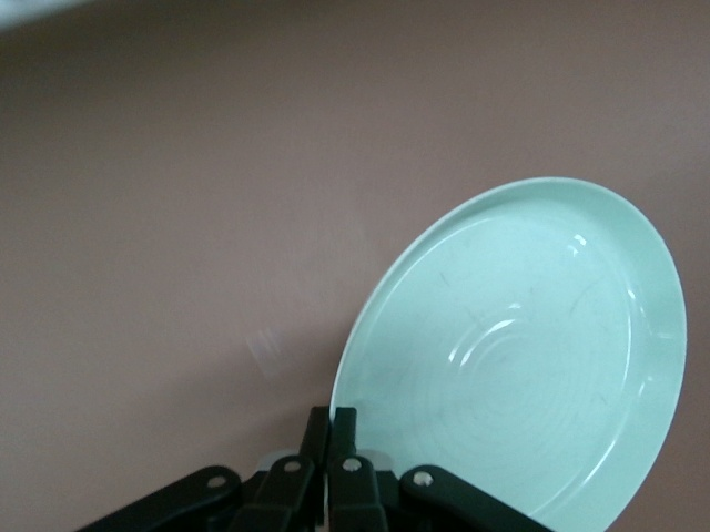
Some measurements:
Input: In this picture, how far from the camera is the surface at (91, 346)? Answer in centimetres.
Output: 28.3
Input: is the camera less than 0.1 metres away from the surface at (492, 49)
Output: nope
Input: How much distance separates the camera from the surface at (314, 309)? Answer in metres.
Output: 0.290
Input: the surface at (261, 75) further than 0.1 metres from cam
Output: yep
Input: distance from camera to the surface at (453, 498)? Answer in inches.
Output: 4.0
